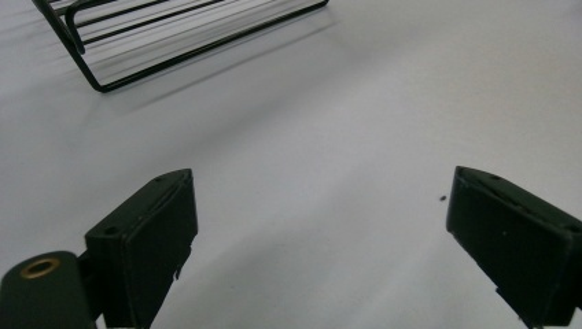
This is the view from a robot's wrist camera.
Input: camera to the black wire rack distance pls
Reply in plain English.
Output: Roughly 21.4 cm.
